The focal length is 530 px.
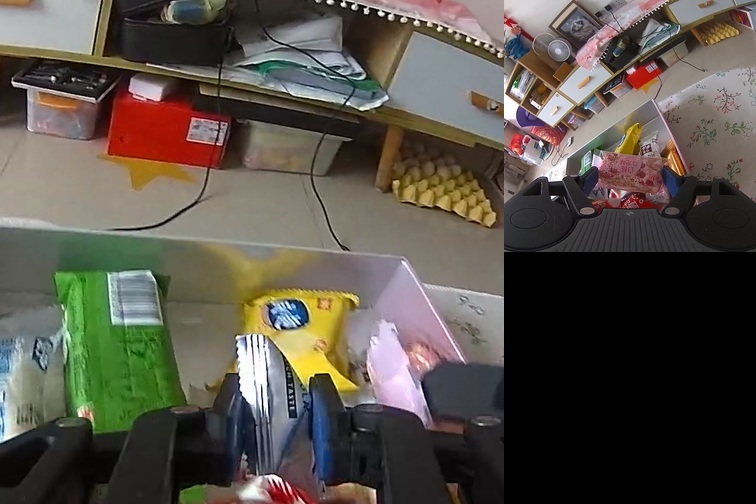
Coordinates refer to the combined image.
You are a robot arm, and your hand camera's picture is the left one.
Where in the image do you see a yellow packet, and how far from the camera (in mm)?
(303, 329), 241 mm

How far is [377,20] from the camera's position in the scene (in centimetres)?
95.0

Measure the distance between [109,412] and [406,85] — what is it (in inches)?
36.20

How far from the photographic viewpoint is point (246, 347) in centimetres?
15.0

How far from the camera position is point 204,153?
3.242 feet

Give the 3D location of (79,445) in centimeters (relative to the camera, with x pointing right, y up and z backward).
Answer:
(-3.1, -3.4, -8.5)

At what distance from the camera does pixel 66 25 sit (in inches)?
31.23

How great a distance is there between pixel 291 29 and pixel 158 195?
390mm

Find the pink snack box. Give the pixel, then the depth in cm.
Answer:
(394, 373), 16.3 cm

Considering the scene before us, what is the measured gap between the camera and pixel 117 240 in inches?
9.63

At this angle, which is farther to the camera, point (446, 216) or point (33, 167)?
point (446, 216)

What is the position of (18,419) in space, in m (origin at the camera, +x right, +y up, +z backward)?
(-0.081, -0.057, -0.160)

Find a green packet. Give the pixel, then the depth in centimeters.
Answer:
[120,339], 19.7 centimeters

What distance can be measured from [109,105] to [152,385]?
913 millimetres

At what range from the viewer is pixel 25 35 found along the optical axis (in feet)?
2.596

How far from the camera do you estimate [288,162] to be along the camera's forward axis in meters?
1.056

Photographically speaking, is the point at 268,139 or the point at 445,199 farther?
the point at 445,199

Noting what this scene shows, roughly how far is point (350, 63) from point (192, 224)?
1.400 feet

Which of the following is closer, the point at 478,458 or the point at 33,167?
the point at 478,458

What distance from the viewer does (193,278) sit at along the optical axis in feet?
0.895
